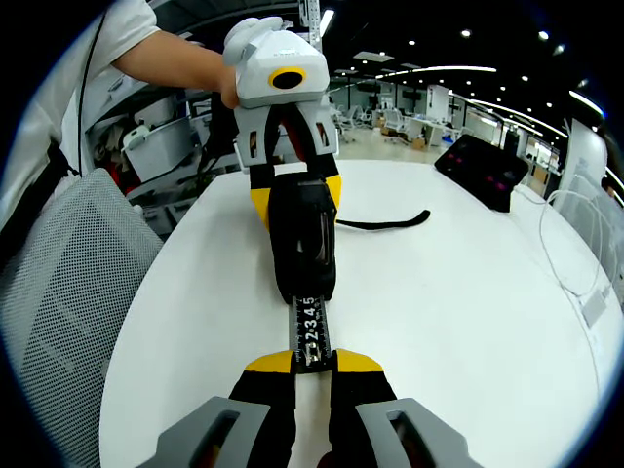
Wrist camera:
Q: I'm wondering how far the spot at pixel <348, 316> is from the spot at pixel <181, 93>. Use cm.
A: 258.7 centimetres.
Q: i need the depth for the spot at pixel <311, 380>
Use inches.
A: 4.5 inches.
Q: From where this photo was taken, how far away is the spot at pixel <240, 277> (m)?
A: 0.188 metres.
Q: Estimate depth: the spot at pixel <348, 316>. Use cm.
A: 15.3 centimetres.
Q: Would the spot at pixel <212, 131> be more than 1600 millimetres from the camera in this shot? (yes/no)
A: No.
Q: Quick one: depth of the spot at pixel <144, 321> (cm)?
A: 14.2 centimetres.
